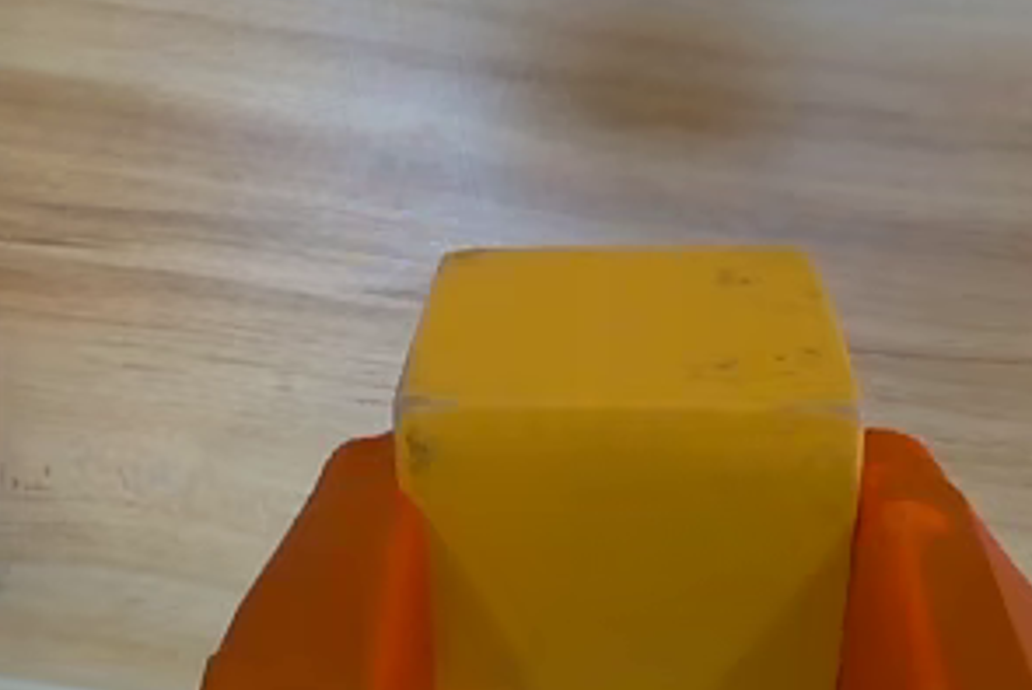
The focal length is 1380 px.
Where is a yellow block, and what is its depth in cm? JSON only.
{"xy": [627, 422], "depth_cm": 12.1}
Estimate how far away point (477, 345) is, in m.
0.132
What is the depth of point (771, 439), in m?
0.121
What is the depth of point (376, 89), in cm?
23.2
